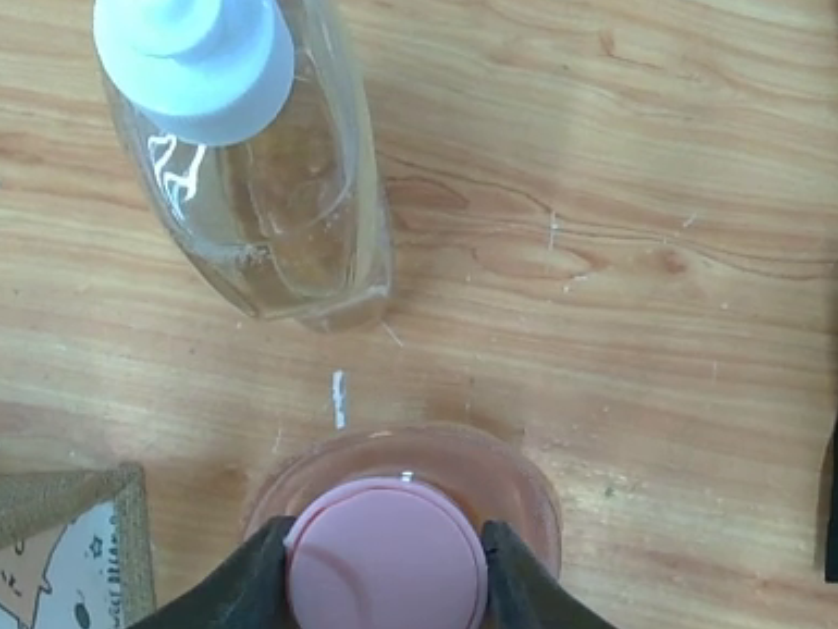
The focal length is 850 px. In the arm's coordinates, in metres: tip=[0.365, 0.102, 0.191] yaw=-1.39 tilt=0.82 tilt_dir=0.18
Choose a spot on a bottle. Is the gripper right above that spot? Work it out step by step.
Bottle: at (231, 79)
Going straight down, the gripper lands at: (390, 543)
Error right in the image ≈ -0.025 m
Error up in the image ≈ 0.078 m
Image right, in the arm's axes = (cos(yaw), sin(yaw)) = (cos(-1.39), sin(-1.39)) = (0.180, -0.984)
Image up, in the arm's axes = (-sin(yaw), cos(yaw)) = (0.984, 0.180)
Move = error right × image right + error up × image up = -0.025 × (0.180, -0.984) + 0.078 × (0.984, 0.180) = (0.072, 0.039) m
Target = tip + move = (0.365, 0.102) + (0.072, 0.039) = (0.437, 0.141) m
Length of the move = √(0.072² + 0.039²) = 0.082 m
Lined up (within 0.02 m)? 0.082 ≥ 0.02, so no
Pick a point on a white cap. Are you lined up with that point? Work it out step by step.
White cap: at (194, 40)
Going straight down, the gripper lands at: (390, 543)
Error right in the image ≈ -0.029 m
Error up in the image ≈ 0.081 m
Image right, in the arm's axes = (cos(yaw), sin(yaw)) = (cos(-1.39), sin(-1.39)) = (0.180, -0.984)
Image up, in the arm's axes = (-sin(yaw), cos(yaw)) = (0.984, 0.180)
Move = error right × image right + error up × image up = -0.029 × (0.180, -0.984) + 0.081 × (0.984, 0.180) = (0.074, 0.043) m
Target = tip + move = (0.365, 0.102) + (0.074, 0.043) = (0.439, 0.145) m
Length of the move = √(0.074² + 0.043²) = 0.086 m
Lined up (within 0.02 m)? 0.086 ≥ 0.02, so no
